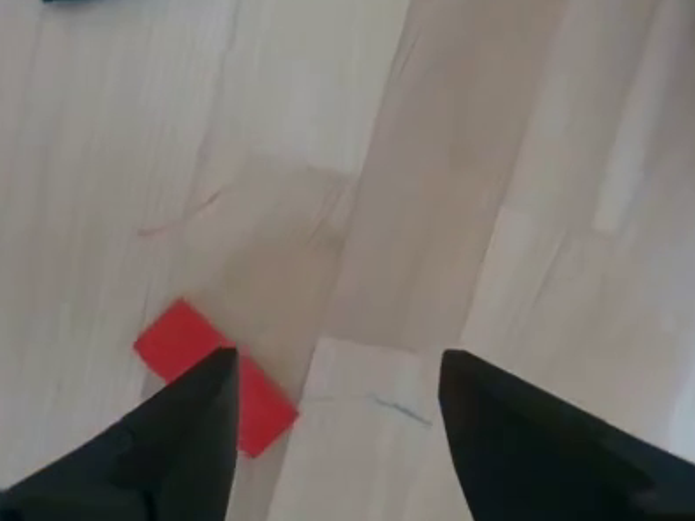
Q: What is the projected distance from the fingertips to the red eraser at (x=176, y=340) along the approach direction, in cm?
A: 5.1
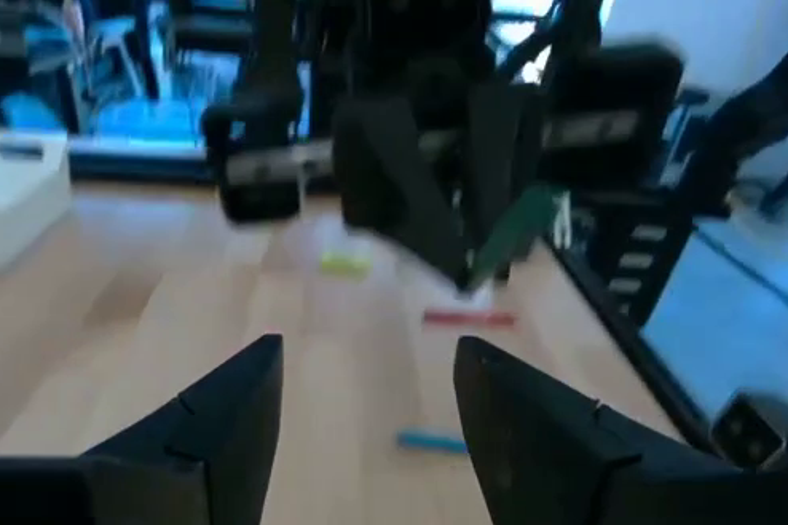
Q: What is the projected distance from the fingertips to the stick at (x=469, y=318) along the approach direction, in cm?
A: 34.1
